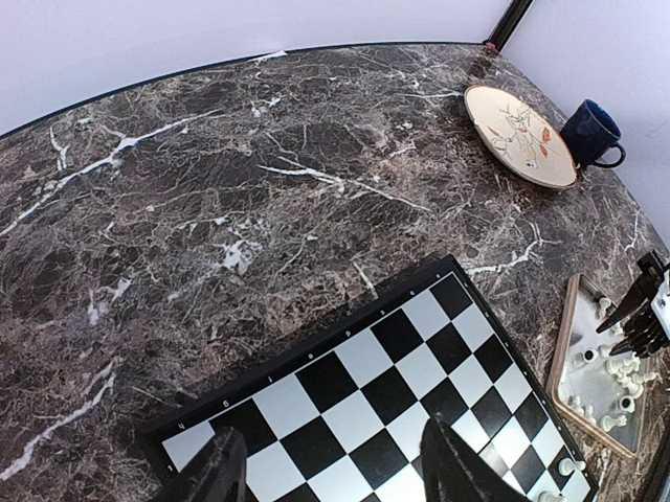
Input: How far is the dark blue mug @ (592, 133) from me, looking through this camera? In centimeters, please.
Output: 44.5 centimetres
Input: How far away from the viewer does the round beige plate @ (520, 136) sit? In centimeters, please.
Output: 45.2 centimetres
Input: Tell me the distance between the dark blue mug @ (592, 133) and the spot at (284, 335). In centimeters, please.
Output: 55.6 centimetres
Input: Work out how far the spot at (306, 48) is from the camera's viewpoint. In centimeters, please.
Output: 45.3 centimetres
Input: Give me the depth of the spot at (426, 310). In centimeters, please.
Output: 26.9 centimetres
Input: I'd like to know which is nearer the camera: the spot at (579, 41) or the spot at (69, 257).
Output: the spot at (69, 257)
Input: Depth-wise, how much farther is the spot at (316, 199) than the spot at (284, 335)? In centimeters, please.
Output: 6.5 centimetres
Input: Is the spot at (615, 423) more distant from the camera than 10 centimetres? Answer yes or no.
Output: yes
